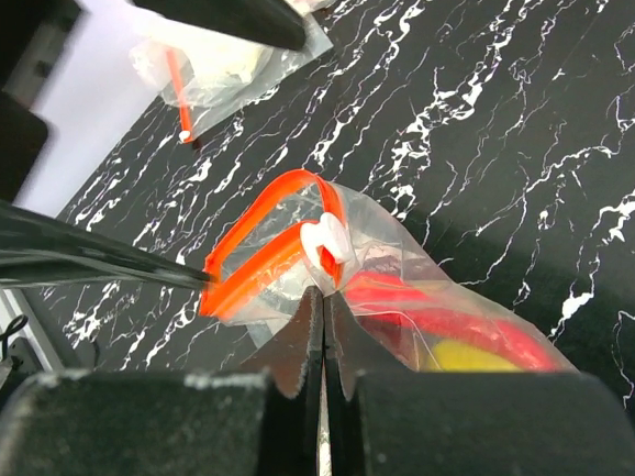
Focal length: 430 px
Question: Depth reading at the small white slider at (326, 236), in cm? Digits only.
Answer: 12.8

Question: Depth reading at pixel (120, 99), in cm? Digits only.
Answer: 76.1

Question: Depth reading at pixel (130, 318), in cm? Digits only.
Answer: 54.6

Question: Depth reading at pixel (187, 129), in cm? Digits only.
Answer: 65.6

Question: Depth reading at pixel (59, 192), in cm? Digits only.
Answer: 75.9

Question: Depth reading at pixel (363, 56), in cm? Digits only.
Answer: 57.3

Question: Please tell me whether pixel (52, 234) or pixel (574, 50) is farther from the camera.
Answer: pixel (574, 50)

